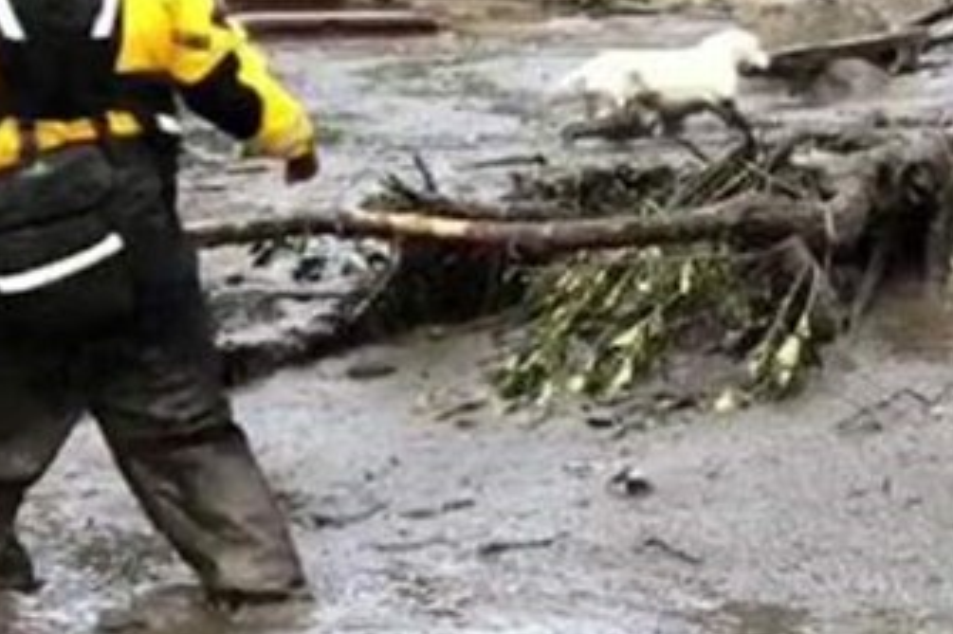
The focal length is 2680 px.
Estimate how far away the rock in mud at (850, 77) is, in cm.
1150.0
